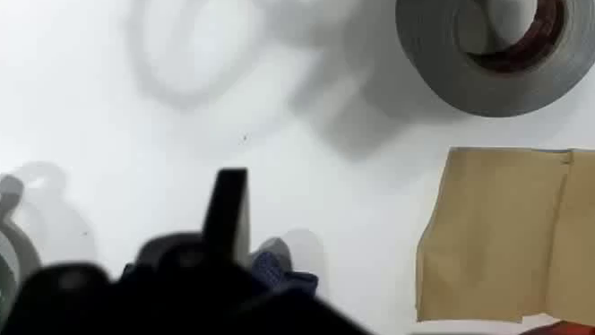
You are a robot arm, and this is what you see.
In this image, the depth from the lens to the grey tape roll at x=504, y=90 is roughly 19.4 inches.
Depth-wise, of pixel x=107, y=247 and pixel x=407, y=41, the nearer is pixel x=407, y=41.
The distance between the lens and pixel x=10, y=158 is 20.8 inches.
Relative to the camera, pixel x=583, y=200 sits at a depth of 23.4 inches.
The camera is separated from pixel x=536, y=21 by 20.4 inches.
